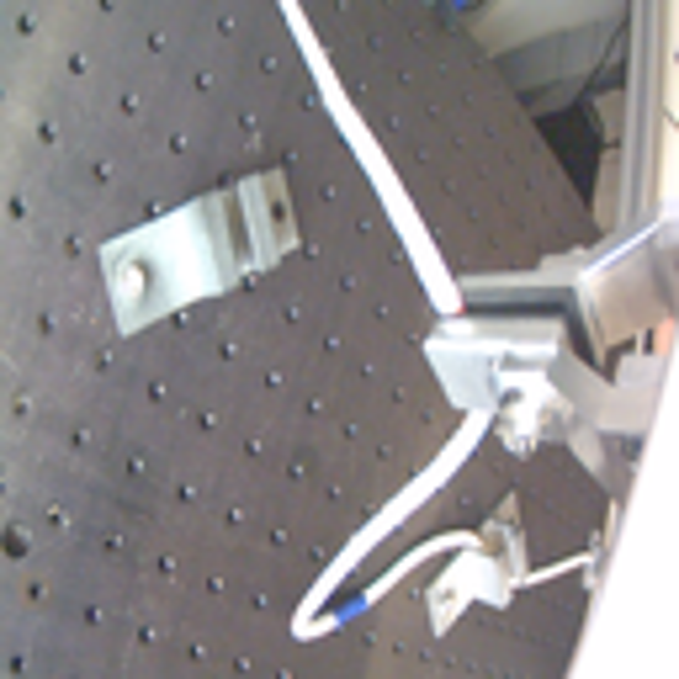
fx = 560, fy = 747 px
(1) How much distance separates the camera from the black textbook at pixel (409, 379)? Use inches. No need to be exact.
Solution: Not in frame.
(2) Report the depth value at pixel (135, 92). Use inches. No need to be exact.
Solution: 8
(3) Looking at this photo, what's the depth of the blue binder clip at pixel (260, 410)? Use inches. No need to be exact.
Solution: Not found.
